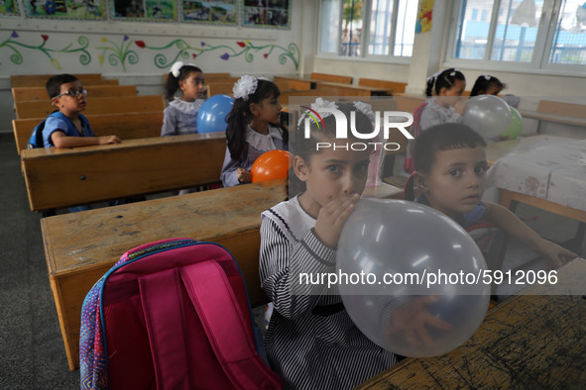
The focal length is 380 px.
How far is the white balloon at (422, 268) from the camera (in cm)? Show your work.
Opposite edges: (414, 202), (414, 358)
Real size ~ 20.9 cm
Apparent size = 358 - 202 = 156 px
Distance from the camera = focal length * real size / apparent size = 380 * 20.9 / 156 = 50.9 cm
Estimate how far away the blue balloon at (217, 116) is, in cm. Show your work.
Opposite edges: (215, 95), (215, 132)
Real size ~ 23.5 cm
Apparent size = 132 - 95 = 37 px
Distance from the camera = focal length * real size / apparent size = 380 * 23.5 / 37 = 241.4 cm
